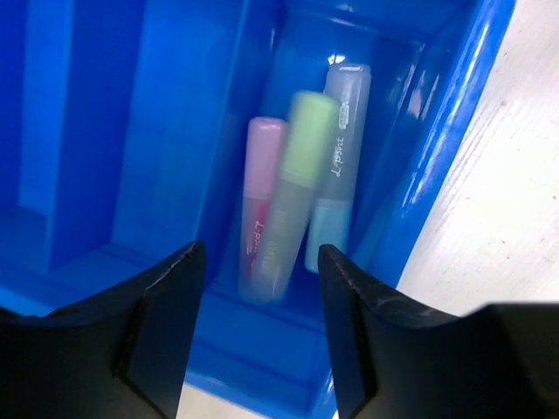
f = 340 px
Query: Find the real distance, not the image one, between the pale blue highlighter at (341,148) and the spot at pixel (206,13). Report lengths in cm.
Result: About 11.0 centimetres
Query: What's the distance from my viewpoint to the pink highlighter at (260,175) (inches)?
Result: About 7.6 inches
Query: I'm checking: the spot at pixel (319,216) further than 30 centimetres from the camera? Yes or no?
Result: No
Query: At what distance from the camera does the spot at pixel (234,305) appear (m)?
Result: About 0.219 metres
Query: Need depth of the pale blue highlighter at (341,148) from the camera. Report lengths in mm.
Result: About 179 millimetres
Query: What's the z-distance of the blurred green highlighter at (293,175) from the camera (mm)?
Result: About 177 millimetres
